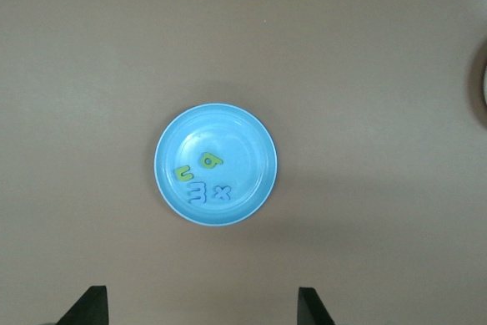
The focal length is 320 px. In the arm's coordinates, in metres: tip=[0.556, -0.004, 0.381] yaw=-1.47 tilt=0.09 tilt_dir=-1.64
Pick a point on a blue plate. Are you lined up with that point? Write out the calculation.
Blue plate: at (215, 165)
Spot straight below the gripper: (197, 197)
Offset right in the image ≈ 0.033 m
Offset up in the image ≈ 0.054 m
Image right, in the arm's axes = (cos(yaw), sin(yaw)) = (cos(-1.47), sin(-1.47)) = (0.101, -0.995)
Image up, in the arm's axes = (-sin(yaw), cos(yaw)) = (0.995, 0.101)
Move = offset right · image right + offset up · image up = 0.033 · (0.101, -0.995) + 0.054 · (0.995, 0.101) = (0.057, -0.027) m
Goal = tip + move = (0.556, -0.004) + (0.057, -0.027) = (0.613, -0.031) m
Distance to move = √(0.057² + (-0.027)²) = 0.063 m
Lined up (within 0.02 m)? 0.063 ≥ 0.02, so no
